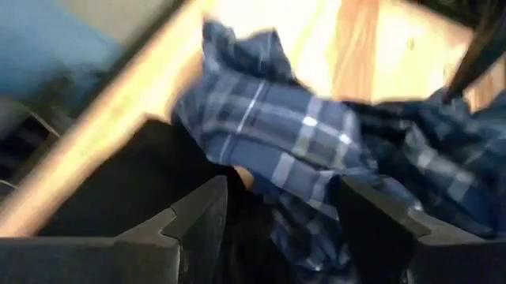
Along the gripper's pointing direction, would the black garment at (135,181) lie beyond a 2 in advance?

Yes

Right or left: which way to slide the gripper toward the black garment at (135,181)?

Left

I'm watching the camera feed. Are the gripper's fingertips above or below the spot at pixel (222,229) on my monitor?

Above

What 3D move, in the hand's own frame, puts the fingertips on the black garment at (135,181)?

3.9 in to the left, then 1.4 in down, then 2.7 in forward

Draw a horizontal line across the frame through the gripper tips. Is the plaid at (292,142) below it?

No

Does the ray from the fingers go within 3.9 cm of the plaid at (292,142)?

Yes

